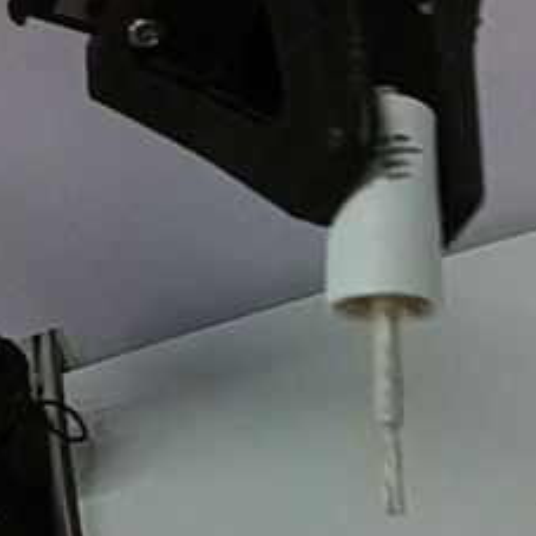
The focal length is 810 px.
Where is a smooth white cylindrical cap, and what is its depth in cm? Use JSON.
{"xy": [386, 232], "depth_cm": 10.6}
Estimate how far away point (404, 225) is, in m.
0.107
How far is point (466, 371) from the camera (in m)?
0.706
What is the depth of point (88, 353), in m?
0.790
